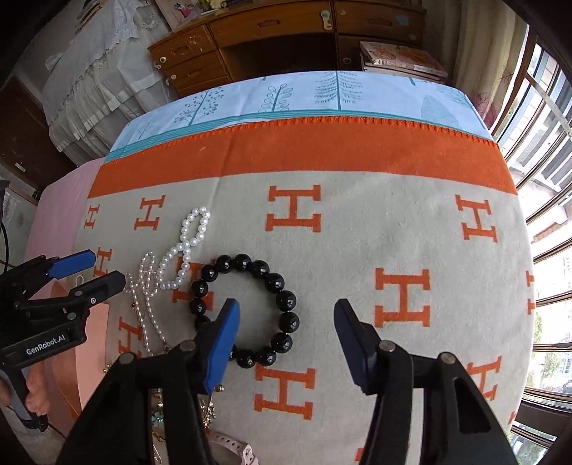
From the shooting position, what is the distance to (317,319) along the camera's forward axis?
151 millimetres

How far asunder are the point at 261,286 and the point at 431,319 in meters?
0.135

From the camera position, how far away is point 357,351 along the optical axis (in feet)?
0.240

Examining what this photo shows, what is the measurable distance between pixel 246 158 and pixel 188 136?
0.110 meters

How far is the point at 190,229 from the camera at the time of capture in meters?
0.197

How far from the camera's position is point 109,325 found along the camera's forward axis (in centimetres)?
18.8

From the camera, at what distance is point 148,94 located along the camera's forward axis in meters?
0.765

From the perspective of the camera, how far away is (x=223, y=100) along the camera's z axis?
0.860 ft

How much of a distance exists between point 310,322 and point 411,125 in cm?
22.7

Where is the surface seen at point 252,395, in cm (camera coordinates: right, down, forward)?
(-2.7, 11.6, 14.1)

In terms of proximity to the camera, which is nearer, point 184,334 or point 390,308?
point 390,308

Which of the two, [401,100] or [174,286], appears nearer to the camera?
[174,286]

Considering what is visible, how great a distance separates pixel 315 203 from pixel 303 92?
0.172 meters

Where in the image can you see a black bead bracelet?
[247,307]

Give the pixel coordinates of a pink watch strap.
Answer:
(232, 444)

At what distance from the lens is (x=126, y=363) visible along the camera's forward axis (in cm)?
5.6

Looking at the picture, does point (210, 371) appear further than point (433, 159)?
No

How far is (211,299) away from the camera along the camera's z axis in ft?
0.563

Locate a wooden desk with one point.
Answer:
(286, 32)

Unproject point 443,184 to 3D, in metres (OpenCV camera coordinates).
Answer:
(0.146, -0.058, 0.159)
